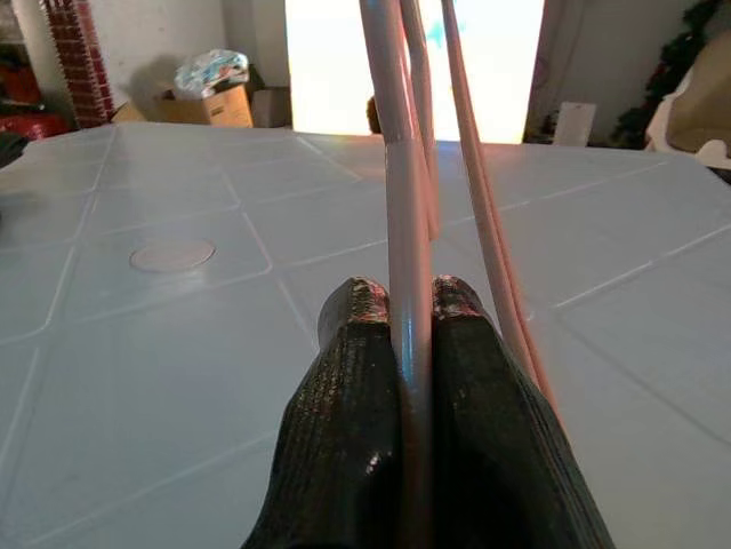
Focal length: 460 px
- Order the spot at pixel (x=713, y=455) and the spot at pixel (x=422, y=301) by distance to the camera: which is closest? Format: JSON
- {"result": "spot at pixel (x=422, y=301)"}
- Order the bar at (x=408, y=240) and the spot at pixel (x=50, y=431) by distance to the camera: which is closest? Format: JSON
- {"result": "bar at (x=408, y=240)"}
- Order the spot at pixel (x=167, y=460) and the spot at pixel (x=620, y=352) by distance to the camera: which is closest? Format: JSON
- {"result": "spot at pixel (x=167, y=460)"}
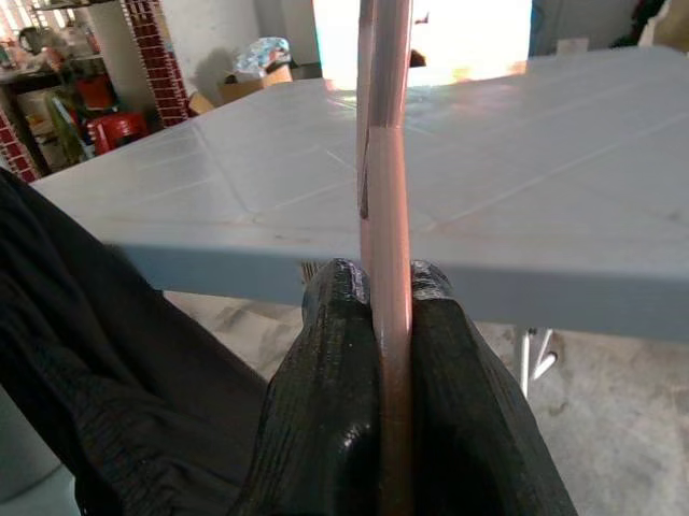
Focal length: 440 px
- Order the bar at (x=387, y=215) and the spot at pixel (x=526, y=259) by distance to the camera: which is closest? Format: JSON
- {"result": "bar at (x=387, y=215)"}
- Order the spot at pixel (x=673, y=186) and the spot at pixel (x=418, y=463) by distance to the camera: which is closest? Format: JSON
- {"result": "spot at pixel (x=418, y=463)"}
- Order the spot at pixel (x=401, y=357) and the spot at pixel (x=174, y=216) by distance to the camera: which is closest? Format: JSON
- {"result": "spot at pixel (x=401, y=357)"}
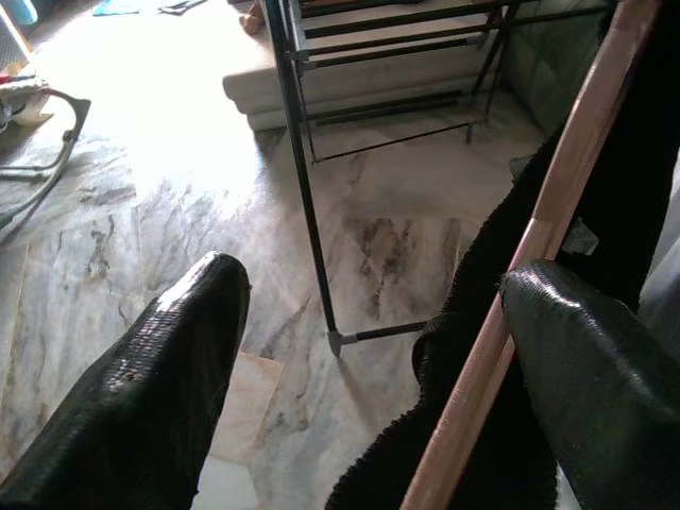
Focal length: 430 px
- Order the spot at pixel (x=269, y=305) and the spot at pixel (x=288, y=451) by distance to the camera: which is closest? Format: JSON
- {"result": "spot at pixel (x=288, y=451)"}
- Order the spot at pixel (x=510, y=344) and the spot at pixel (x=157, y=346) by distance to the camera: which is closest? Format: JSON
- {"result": "spot at pixel (x=157, y=346)"}
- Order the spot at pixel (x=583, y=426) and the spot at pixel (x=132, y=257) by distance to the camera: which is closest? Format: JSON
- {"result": "spot at pixel (x=583, y=426)"}
